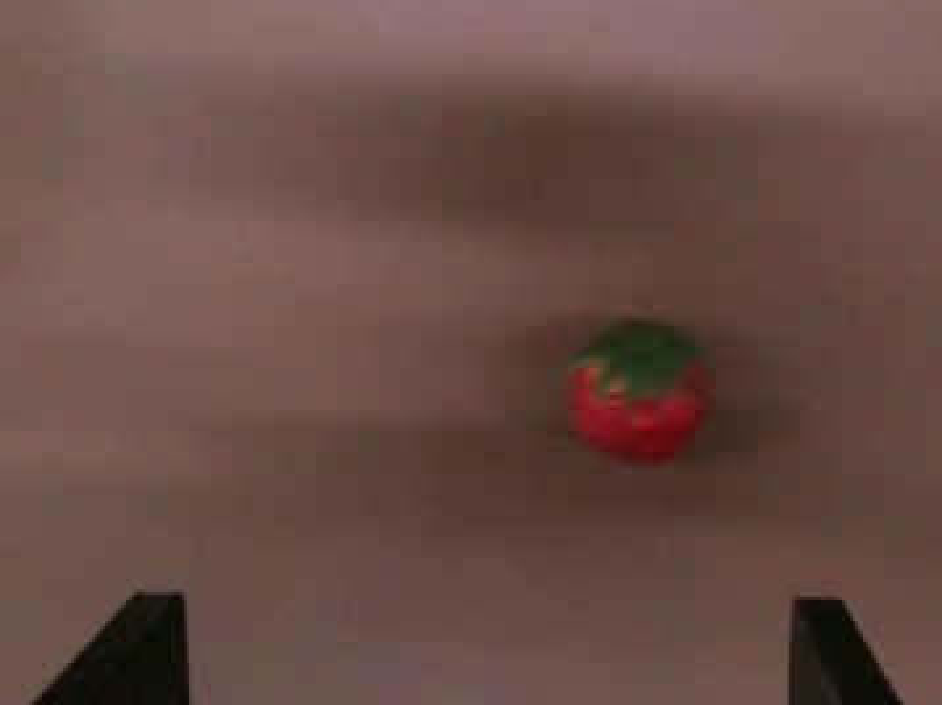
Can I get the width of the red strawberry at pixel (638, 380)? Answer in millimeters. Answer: Maybe 31 mm.
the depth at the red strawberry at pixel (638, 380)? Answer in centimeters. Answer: Looks like 23.2 cm.
